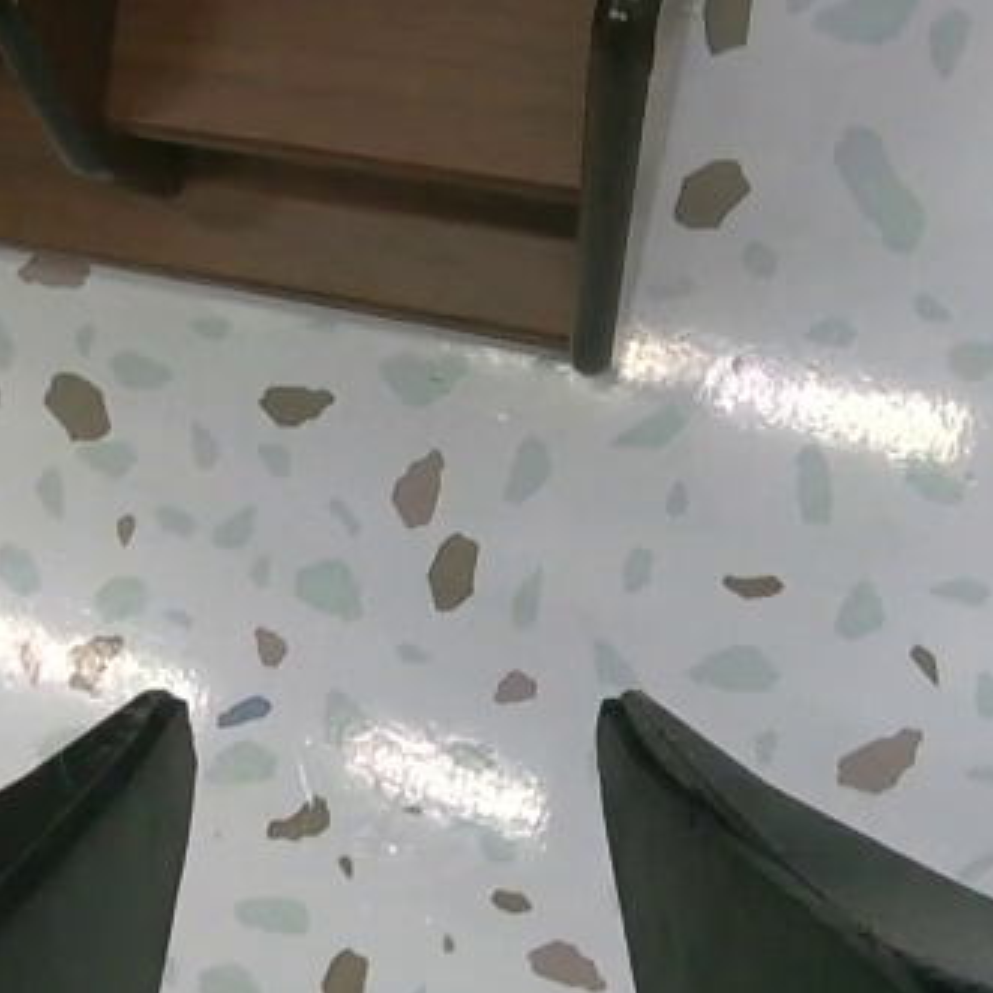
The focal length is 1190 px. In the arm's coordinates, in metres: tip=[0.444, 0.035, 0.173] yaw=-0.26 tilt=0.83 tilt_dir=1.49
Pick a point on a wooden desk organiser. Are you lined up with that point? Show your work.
Wooden desk organiser: pixel (334, 67)
Spot straight below the gripper: (517, 595)
Gap right in the image ≈ -0.024 m
Gap up in the image ≈ 0.103 m
Image right, in the arm's axes = (cos(yaw), sin(yaw)) = (cos(-0.26), sin(-0.26)) = (0.966, -0.257)
Image up, in the arm's axes = (-sin(yaw), cos(yaw)) = (0.257, 0.966)
Move = gap right * image right + gap up * image up = -0.024 * (0.966, -0.257) + 0.103 * (0.257, 0.966) = (0.003, 0.106) m
Goal = tip + move = (0.444, 0.035) + (0.003, 0.106) = (0.447, 0.141) m
Length of the move = sqrt(0.003^2 + 0.106^2) = 0.106 m
Lined up (within 0.02 m)? 0.106 >= 0.02, so no
